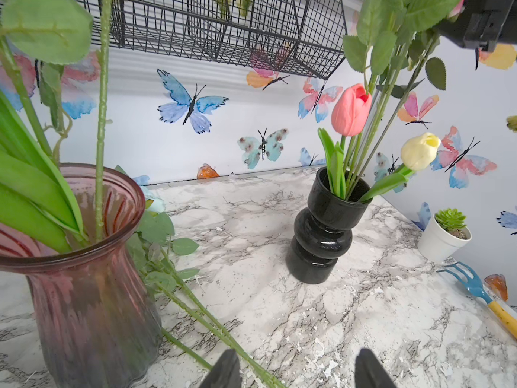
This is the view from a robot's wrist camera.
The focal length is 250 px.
The gap from the gripper tips to the black vase at (325, 222) is around 29.2 cm.
